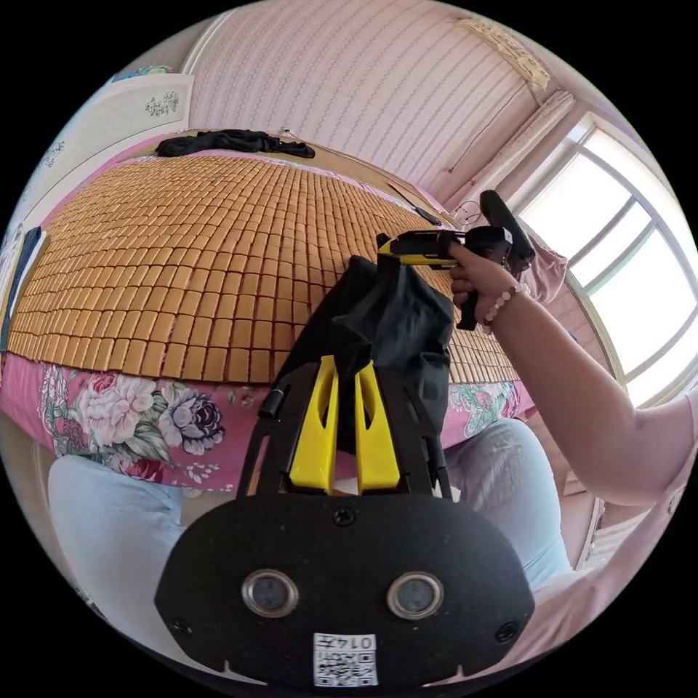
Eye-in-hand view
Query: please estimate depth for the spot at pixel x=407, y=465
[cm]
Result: 6.4
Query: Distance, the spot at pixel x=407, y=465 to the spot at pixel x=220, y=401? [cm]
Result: 19.7
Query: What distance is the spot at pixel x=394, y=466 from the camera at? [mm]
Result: 65
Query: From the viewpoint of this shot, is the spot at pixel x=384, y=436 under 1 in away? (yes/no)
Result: no
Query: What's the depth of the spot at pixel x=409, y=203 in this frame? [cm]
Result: 95.3
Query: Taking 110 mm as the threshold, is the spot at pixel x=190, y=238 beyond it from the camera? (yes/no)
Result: yes
